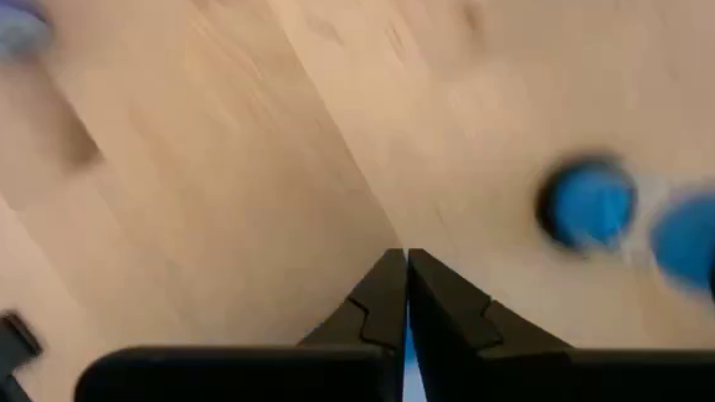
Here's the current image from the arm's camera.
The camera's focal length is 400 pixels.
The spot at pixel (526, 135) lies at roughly 0.180 meters from the camera.
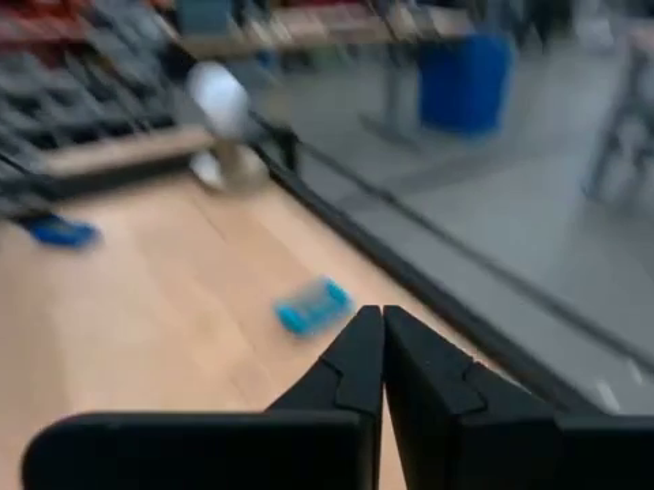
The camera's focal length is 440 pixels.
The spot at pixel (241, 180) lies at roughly 0.618 meters from the camera.
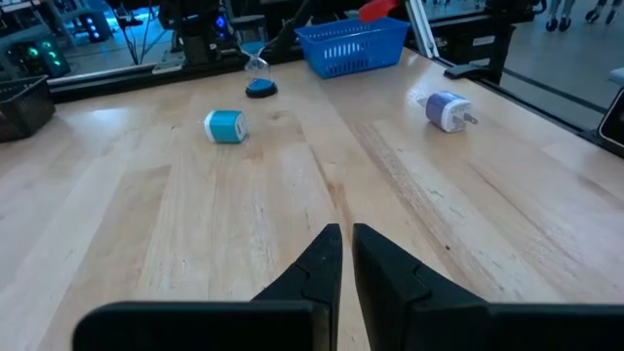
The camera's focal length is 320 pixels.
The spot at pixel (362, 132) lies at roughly 0.330 meters from the camera.
